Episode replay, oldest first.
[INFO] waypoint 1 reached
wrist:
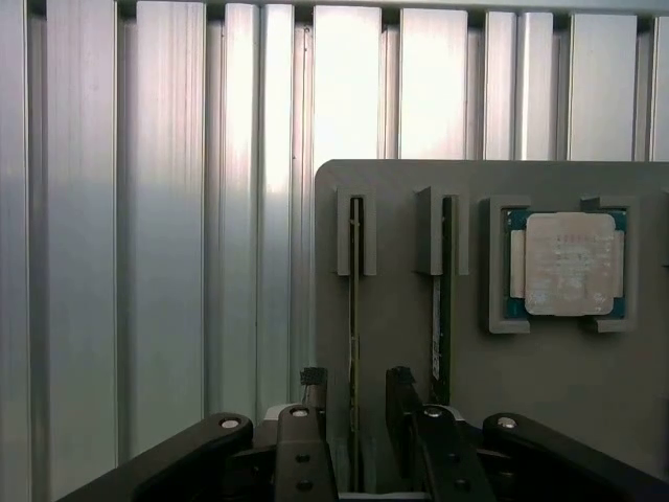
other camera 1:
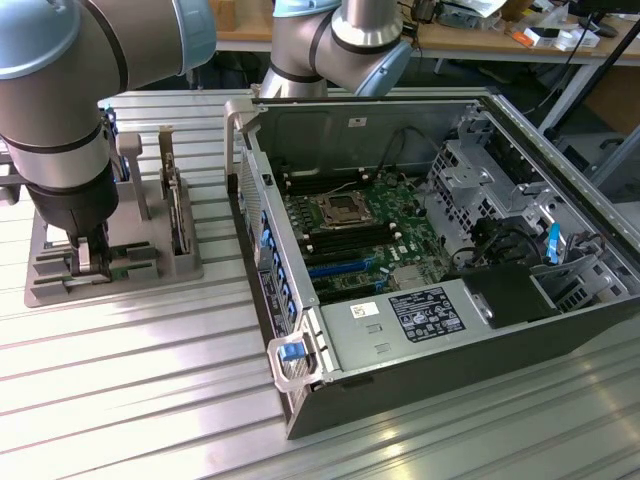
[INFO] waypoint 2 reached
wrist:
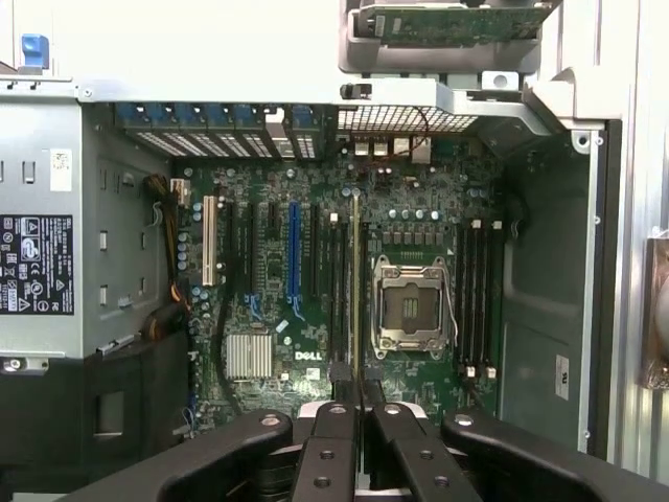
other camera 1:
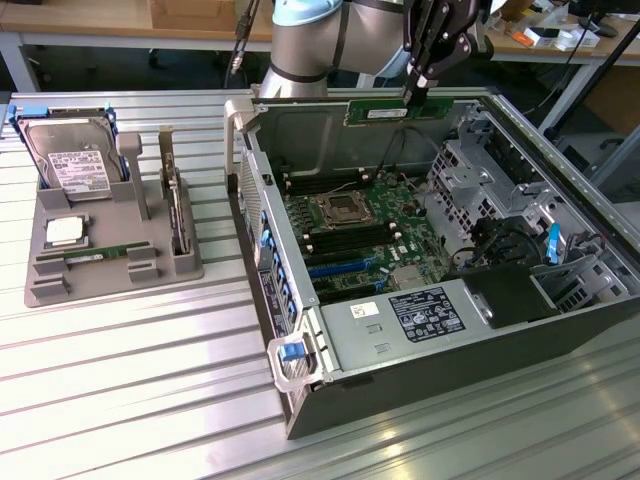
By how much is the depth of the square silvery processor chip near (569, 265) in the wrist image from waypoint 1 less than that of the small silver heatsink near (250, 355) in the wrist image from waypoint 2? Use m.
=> 0.234 metres
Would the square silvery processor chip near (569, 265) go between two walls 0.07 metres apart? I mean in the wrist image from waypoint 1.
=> Yes
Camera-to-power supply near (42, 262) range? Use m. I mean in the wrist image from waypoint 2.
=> 0.260 metres
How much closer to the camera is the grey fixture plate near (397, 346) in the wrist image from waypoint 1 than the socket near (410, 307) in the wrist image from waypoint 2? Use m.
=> 0.224 metres
